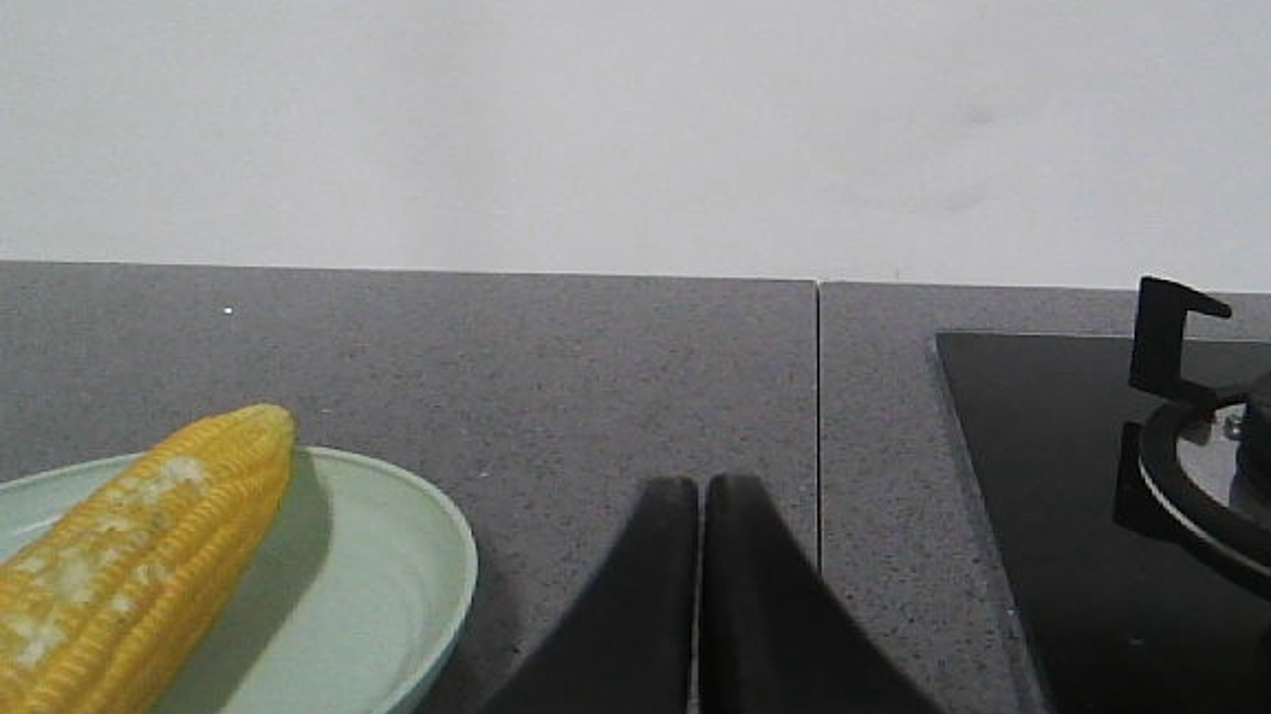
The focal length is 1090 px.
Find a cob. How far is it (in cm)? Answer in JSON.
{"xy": [111, 600], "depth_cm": 25.8}
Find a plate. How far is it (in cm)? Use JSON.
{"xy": [335, 633], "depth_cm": 31.3}
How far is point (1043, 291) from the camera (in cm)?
63.1
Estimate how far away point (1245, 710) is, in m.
0.291
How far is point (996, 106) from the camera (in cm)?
63.7
